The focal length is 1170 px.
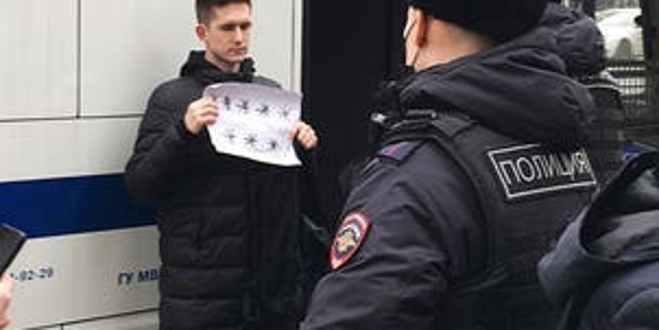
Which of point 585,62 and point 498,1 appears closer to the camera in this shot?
point 498,1

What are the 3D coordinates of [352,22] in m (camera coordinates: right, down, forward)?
(0.11, -0.66, 5.47)

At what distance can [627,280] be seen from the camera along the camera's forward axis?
68.6 inches

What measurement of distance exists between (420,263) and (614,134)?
91.5 inches

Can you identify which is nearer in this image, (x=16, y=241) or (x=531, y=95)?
(x=16, y=241)

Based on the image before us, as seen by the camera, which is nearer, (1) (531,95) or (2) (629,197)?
(2) (629,197)

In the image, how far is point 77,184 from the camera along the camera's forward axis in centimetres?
348

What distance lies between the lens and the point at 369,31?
5.50 m

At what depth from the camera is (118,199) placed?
3.62 m

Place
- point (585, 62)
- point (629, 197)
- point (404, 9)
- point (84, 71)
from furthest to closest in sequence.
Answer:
point (404, 9) > point (585, 62) > point (84, 71) > point (629, 197)

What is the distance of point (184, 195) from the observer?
3.64 metres

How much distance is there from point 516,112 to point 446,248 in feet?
1.20

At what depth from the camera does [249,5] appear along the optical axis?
3.71m

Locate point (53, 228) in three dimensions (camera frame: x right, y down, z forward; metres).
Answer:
(-0.81, 0.19, 3.40)

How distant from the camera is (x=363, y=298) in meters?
2.31

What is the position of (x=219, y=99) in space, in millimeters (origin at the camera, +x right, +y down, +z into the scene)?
(-341, -202, 3607)

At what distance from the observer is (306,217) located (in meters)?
3.98

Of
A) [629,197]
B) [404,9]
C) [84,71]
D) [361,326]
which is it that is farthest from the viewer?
[404,9]

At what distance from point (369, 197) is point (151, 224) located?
1.47 metres

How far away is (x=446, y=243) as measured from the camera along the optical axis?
7.75 ft

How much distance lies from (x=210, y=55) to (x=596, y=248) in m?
2.06

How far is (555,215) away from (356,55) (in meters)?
3.03

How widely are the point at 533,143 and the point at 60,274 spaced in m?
1.54
